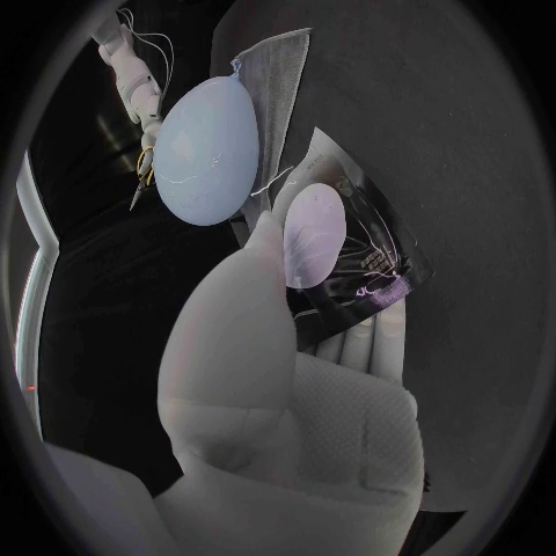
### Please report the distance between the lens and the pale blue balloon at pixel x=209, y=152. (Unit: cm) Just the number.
16.4

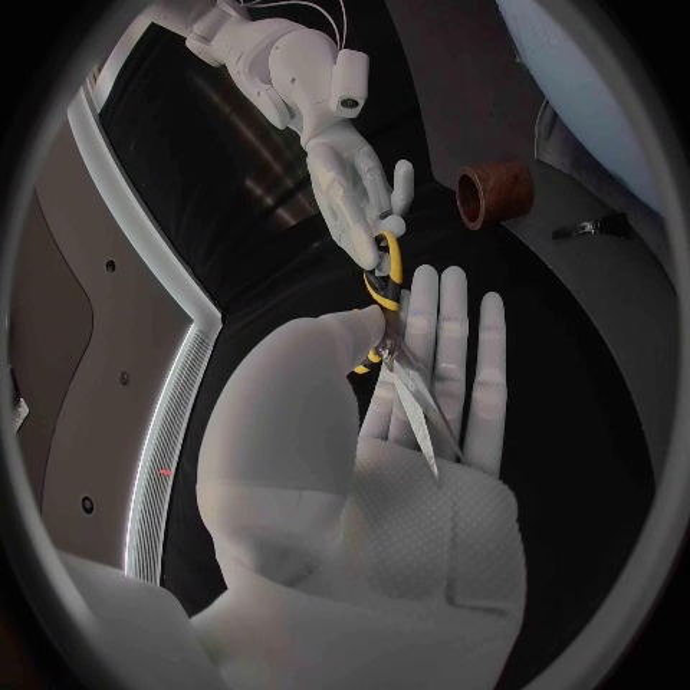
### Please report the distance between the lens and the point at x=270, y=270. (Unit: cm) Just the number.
126.9

